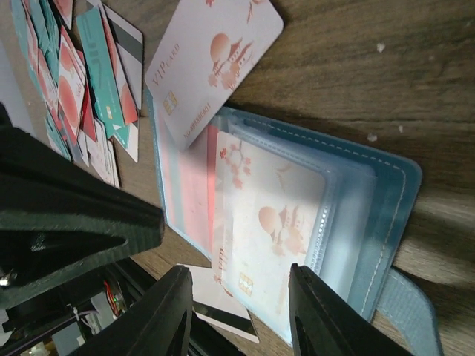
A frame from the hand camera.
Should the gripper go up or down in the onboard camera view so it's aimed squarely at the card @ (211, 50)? up
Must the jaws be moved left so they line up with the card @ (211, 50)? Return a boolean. true
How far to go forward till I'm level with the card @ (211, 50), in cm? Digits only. 7.0
